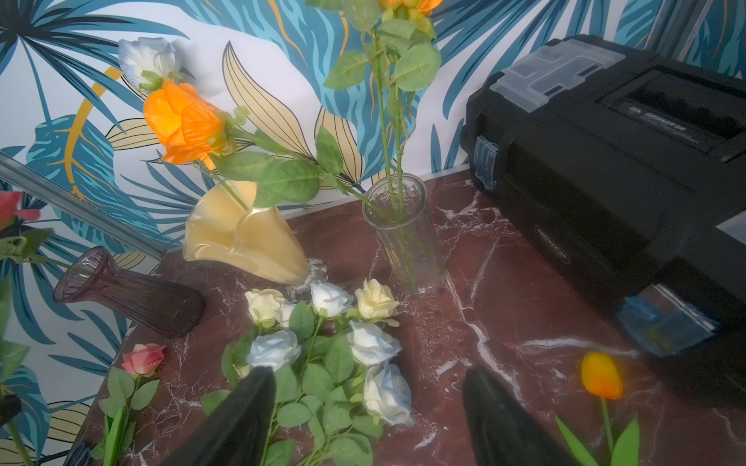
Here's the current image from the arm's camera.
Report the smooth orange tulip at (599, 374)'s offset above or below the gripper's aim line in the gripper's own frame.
Down by 7.0 in.

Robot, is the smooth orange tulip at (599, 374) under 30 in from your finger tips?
Yes.

